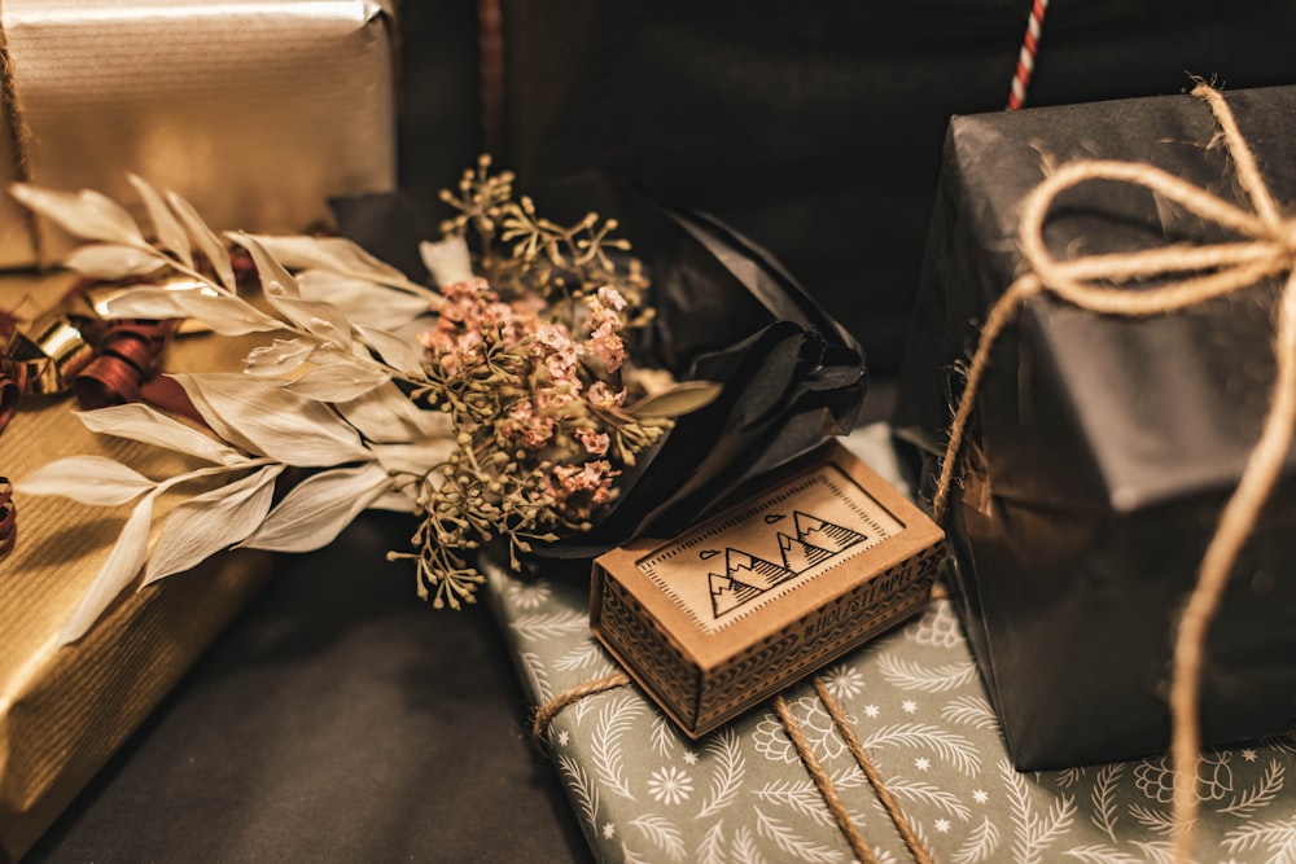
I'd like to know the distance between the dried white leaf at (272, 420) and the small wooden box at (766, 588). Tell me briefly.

Just about 154 mm.

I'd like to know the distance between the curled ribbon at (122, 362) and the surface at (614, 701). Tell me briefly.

Just about 185 mm.

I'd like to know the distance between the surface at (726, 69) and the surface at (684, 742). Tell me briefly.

Just about 223 mm.

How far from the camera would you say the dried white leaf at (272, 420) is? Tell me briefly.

The depth is 491 mm.

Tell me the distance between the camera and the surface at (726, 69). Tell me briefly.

Somewhere near 553 mm.

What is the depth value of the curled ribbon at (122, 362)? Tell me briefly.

It's about 514 mm away.

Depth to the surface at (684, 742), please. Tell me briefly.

Approximately 487 mm.

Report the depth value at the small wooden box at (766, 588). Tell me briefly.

It's 480 mm away.

